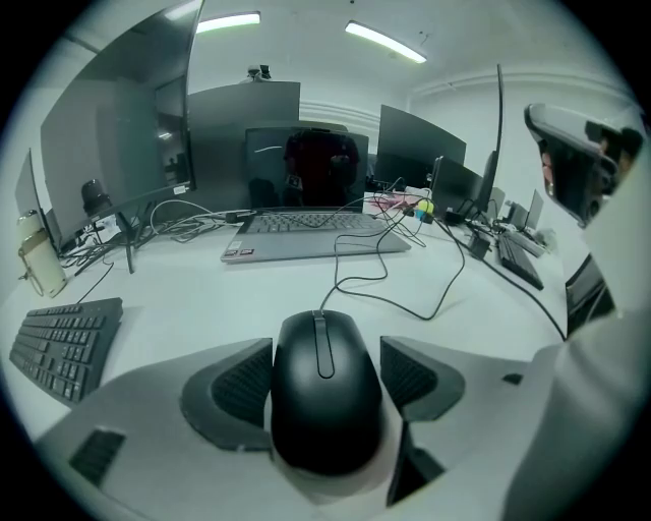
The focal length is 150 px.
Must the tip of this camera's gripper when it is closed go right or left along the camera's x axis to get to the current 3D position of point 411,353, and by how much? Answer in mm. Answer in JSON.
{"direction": "right", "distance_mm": 42}

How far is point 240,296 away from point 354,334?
5.07 inches

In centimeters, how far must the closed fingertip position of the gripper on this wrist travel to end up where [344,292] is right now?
6.7

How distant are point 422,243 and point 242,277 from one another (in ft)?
1.119

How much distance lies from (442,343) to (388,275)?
11.0cm

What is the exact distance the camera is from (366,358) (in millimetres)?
95

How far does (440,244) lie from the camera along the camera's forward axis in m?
0.303

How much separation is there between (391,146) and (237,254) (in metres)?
0.762

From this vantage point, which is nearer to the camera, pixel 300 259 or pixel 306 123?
pixel 300 259

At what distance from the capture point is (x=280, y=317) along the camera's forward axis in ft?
0.457

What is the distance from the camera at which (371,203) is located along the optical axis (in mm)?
613

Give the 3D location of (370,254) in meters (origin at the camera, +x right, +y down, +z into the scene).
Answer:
(0.072, -0.010, 0.246)

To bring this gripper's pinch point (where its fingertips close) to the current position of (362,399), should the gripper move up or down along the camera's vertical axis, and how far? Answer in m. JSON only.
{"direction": "down", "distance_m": 0.028}

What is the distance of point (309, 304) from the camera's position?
0.156m

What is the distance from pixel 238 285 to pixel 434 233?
1.410 ft

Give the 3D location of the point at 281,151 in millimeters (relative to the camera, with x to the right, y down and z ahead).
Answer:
(-111, -265, 313)

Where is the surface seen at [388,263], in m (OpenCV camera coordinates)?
(0.095, 0.003, 0.229)

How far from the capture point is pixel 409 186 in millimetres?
674

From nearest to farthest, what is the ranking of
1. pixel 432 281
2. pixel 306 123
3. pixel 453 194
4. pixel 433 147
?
1. pixel 432 281
2. pixel 306 123
3. pixel 453 194
4. pixel 433 147

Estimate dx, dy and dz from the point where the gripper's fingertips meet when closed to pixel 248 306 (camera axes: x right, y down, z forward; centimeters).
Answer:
(-9.0, -0.5, 3.6)

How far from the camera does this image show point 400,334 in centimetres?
13.0

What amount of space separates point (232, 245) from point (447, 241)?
461mm

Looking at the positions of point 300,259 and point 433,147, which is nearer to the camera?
point 300,259

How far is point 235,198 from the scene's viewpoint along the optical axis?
36.9cm

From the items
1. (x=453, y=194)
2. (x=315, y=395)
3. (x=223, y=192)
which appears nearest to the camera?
(x=315, y=395)

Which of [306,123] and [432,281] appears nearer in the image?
[432,281]

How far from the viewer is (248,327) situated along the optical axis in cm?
12.7
